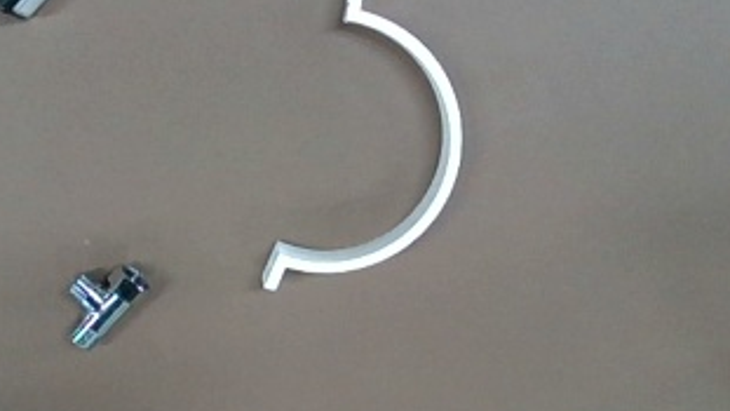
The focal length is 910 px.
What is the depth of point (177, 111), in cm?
56.4
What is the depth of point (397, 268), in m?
0.576
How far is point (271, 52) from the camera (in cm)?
55.7
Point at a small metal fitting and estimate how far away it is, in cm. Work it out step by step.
Position in the image: (109, 301)
Opposite edges: (76, 277), (118, 319)
Apparent size = √((118 − 76)² + (319 − 277)²) = 59 px
True size ≈ 3.7 cm
Depth = focal length × true size ÷ apparent size = 910 × 3.7 ÷ 59 = 57.1 cm
